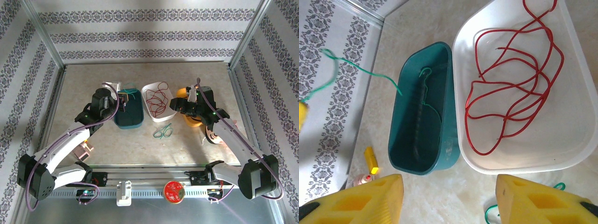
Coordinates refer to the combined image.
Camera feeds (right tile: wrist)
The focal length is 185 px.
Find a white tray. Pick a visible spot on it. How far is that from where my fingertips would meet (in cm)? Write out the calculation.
Where the fingertips would meet: at (450, 183), depth ~ 9.3 cm
White tray: at (574, 117), depth ~ 21.9 cm
Ahead = object depth - fingertip depth = 21.9 - 9.3 = 12.6 cm
Right of the fingertips ~ 15.1 cm
Down from the fingertips ~ -3.1 cm
Distance = sqrt(ahead**2 + right**2 + down**2) = sqrt(12.6**2 + 15.1**2 + (-3.1)**2) = 19.9 cm
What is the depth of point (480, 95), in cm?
31.4
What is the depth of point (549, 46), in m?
0.258
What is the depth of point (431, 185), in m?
0.369
